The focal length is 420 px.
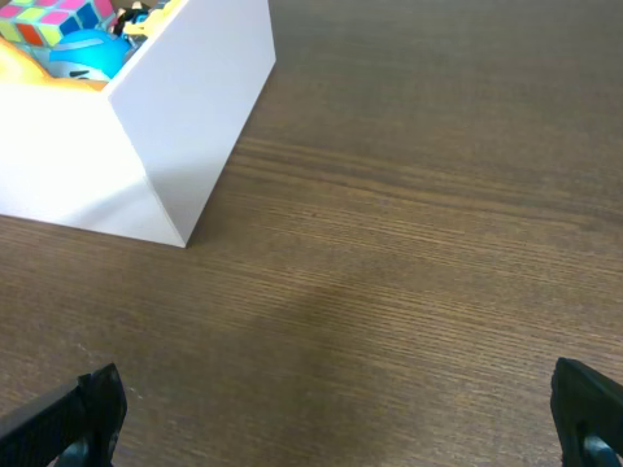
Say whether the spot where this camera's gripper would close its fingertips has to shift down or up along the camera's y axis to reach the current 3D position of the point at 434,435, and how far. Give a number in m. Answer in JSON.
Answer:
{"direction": "down", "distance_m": 0.053}

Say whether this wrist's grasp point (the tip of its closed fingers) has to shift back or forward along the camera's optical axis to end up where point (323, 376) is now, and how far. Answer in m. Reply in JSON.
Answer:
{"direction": "forward", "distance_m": 0.104}

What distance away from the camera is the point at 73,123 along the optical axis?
0.588 feet

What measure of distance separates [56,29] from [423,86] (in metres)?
0.261

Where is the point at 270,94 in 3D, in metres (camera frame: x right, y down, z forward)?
(-0.031, -0.108, 0.326)

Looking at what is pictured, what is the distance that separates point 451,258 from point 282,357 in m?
0.106

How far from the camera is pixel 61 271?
9.61 inches

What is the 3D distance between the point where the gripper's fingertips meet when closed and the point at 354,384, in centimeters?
10.9

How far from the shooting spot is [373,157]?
0.280 metres

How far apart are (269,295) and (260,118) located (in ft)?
0.476

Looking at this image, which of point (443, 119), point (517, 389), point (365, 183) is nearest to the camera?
point (517, 389)

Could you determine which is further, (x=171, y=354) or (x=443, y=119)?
(x=443, y=119)

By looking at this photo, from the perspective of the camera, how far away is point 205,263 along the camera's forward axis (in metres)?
0.240

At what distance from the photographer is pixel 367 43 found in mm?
359

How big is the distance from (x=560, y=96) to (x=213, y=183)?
259 millimetres

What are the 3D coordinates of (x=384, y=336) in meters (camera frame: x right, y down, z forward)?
(0.037, 0.051, 0.208)

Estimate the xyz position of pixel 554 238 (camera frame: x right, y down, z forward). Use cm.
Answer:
(13.9, 0.3, 23.4)

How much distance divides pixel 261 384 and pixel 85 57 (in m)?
0.231

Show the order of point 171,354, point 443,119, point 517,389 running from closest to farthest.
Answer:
point 517,389
point 171,354
point 443,119

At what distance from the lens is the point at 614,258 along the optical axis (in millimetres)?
224

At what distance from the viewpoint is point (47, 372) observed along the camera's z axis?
8.27 inches

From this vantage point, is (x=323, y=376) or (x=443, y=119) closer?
(x=323, y=376)

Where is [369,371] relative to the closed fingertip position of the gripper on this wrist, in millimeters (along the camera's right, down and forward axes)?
(24, 31, 104)

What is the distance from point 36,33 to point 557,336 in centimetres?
37.4

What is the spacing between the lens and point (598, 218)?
0.786 feet

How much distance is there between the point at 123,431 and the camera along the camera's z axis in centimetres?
19.2

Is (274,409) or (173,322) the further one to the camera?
(173,322)
